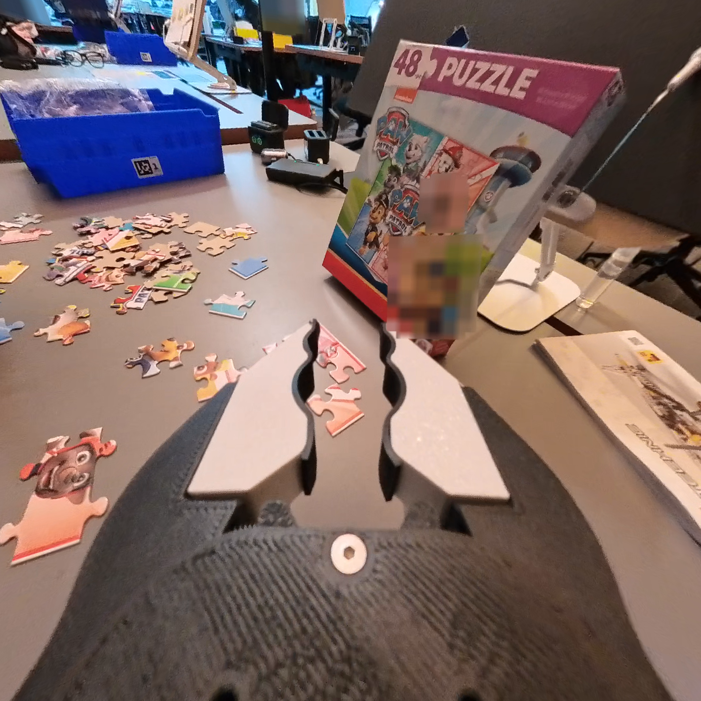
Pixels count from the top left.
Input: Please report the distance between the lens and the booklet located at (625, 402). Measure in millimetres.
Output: Depth: 262 millimetres.
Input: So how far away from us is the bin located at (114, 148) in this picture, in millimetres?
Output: Estimated at 460 millimetres.
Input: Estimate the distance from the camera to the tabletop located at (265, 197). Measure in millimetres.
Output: Depth: 524 millimetres.
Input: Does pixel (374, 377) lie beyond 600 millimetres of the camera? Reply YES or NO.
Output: NO
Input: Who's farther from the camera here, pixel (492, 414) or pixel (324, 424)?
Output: Pixel (324, 424) is the farther one.
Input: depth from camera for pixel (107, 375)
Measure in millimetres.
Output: About 251 millimetres from the camera.
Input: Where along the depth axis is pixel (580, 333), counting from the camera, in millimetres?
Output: 331 millimetres from the camera.
